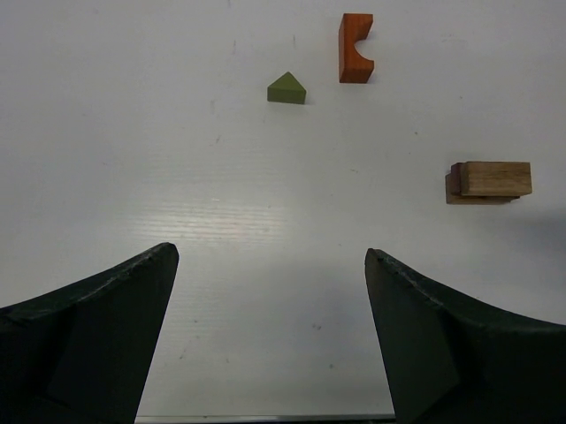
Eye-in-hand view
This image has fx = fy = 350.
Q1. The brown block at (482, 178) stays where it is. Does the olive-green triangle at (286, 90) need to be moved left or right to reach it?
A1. right

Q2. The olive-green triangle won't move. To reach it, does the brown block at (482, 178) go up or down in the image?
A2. up

